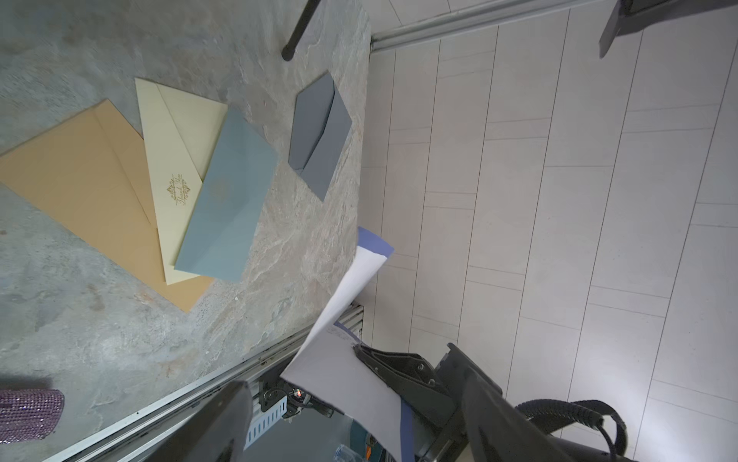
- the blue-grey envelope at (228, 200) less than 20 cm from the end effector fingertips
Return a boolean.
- False
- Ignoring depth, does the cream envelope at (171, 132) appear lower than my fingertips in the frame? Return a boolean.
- False
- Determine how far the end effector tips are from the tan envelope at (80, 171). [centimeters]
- 32.8 cm
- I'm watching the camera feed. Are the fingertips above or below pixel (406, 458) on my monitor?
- Above
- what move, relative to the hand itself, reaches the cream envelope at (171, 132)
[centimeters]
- Left by 22.3 cm; up by 6.0 cm; forward by 26.9 cm
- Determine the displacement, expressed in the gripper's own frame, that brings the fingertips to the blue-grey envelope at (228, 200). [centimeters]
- Left by 19.2 cm; down by 3.2 cm; forward by 30.4 cm
